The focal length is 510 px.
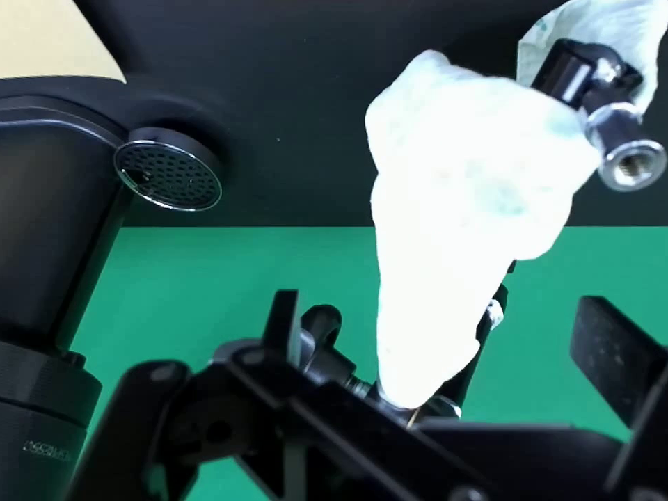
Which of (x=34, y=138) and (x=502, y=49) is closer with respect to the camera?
(x=502, y=49)

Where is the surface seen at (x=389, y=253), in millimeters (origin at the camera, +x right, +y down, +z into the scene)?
(27, 2, 251)

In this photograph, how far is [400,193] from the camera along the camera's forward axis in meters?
0.228

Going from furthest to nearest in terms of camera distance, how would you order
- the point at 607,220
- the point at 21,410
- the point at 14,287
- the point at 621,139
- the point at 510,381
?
the point at 510,381 > the point at 607,220 > the point at 14,287 > the point at 21,410 > the point at 621,139

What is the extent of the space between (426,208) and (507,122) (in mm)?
49

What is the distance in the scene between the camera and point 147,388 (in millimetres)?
102

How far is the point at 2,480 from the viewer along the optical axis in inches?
11.67

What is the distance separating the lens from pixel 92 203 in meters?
0.420

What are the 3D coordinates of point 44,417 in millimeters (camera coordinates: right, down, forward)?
(-180, 105, 322)

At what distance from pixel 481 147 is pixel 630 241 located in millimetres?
377

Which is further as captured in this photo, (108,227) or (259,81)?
(108,227)

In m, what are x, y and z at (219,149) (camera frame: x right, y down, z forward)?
(-0.099, -0.088, 0.445)

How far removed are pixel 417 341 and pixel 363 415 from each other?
167 mm

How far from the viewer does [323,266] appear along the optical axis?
0.621 m

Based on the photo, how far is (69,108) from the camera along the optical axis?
0.419 metres

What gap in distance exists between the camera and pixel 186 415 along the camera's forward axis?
10.6cm

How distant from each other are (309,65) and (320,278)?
1.050 ft

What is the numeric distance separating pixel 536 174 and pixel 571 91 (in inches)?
1.16

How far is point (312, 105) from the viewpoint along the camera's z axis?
386mm

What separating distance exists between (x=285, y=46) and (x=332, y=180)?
0.142 meters

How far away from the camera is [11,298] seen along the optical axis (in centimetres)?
35.9

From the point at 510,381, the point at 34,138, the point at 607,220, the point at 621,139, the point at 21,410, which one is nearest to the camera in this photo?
the point at 621,139

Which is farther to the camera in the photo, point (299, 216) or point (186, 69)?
point (299, 216)
